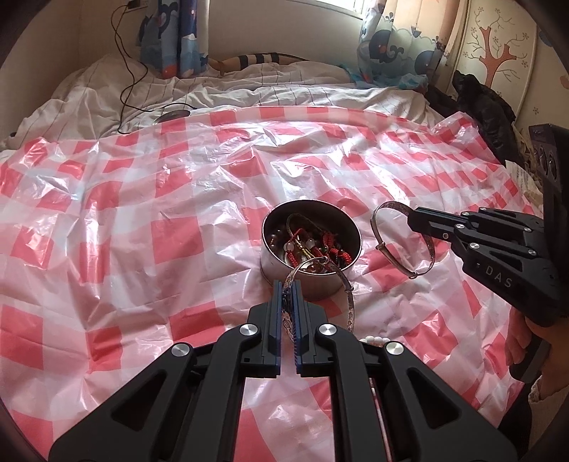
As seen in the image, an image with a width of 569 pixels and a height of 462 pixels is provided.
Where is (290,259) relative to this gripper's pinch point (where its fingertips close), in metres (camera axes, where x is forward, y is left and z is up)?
(0.080, -0.008, 0.007)

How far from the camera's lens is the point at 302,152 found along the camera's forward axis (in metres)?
0.39

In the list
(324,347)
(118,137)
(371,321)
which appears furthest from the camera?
(118,137)

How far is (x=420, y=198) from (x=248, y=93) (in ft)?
1.83

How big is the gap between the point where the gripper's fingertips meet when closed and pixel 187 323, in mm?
113

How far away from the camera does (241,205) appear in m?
0.27

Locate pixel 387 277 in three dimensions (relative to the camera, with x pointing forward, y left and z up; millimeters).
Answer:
(230, -121, -53)

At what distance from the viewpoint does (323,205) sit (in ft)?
0.79

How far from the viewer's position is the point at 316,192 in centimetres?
31.5

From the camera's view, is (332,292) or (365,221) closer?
(332,292)

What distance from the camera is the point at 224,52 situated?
0.67 meters

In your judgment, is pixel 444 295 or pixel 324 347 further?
pixel 444 295

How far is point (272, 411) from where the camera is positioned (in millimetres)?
127

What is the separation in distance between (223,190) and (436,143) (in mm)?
718

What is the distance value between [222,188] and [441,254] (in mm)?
315

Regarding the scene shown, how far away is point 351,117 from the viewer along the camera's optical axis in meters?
0.50

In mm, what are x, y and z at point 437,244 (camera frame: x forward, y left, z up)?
(263, -226, -19)

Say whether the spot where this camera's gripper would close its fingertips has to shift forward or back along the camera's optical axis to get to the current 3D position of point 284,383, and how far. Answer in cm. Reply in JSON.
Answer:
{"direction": "forward", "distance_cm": 2.2}

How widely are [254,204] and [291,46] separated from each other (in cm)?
96.1

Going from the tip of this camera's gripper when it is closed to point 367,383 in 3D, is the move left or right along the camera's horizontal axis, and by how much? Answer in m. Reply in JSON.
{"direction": "right", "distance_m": 0.024}

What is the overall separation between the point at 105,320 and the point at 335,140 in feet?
1.63

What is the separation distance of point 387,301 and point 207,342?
0.608 ft

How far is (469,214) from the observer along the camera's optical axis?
0.440 feet

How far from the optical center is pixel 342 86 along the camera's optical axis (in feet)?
2.41

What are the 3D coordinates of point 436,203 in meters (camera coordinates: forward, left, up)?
(0.312, -0.268, 0.049)

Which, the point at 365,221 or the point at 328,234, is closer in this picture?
the point at 328,234

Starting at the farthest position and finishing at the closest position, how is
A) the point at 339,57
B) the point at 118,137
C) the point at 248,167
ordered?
the point at 339,57 > the point at 118,137 > the point at 248,167
